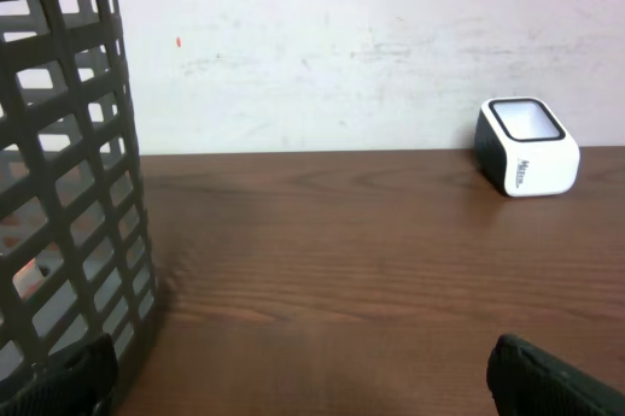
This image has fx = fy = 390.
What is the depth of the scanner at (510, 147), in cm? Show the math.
True span ≈ 12.4 cm
Opposite edges: (473, 147), (578, 147)
Apparent span = 578 - 473 = 105 px
Distance = focal length × true span / apparent span = 390 × 12.4 / 105 = 46.1 cm
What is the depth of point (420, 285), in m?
0.35
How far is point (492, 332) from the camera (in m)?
0.30
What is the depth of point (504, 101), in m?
0.51
